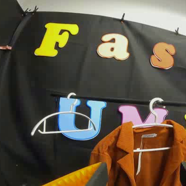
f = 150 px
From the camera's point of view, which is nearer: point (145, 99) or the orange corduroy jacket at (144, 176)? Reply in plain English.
Of the orange corduroy jacket at (144, 176) and point (145, 99), the one nearer the lens is the orange corduroy jacket at (144, 176).
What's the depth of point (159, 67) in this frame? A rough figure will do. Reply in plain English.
Point (159, 67) is at a depth of 100 cm.
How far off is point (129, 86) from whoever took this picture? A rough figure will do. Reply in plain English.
The depth of point (129, 86) is 99 cm.
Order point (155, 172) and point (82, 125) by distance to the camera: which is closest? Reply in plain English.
Out of point (155, 172) and point (82, 125), closest to the camera is point (155, 172).
